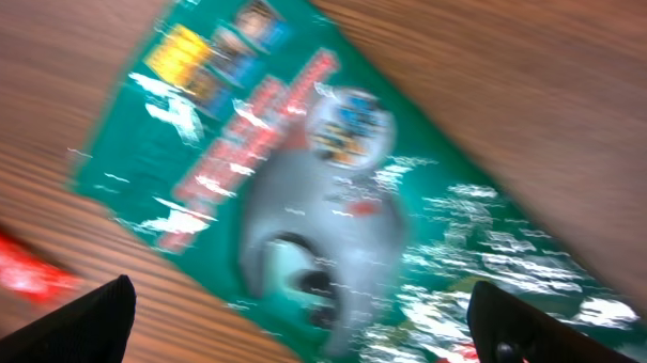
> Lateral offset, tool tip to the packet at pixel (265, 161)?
1.7 centimetres left.
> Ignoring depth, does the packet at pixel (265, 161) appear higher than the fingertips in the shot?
Yes.
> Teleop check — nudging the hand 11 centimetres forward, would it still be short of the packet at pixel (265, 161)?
No.
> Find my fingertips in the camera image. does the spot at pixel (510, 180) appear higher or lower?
Higher.
